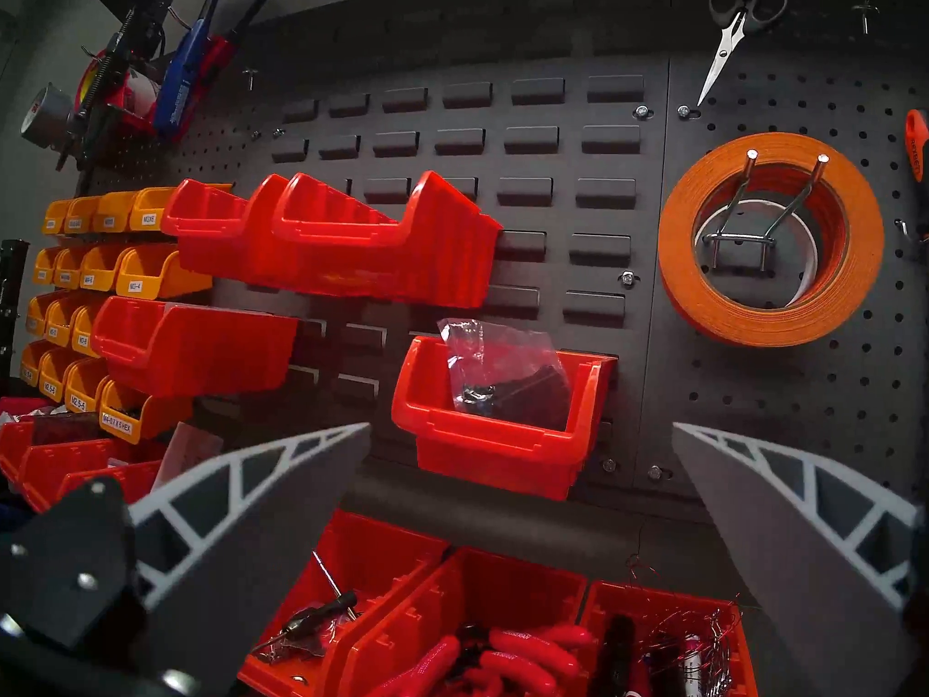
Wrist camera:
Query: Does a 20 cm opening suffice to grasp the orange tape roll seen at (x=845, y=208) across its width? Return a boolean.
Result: true
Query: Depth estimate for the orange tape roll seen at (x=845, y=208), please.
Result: 21.1 cm
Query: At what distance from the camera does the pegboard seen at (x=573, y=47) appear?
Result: 40.9 cm
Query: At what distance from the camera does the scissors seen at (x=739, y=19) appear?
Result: 31.6 cm
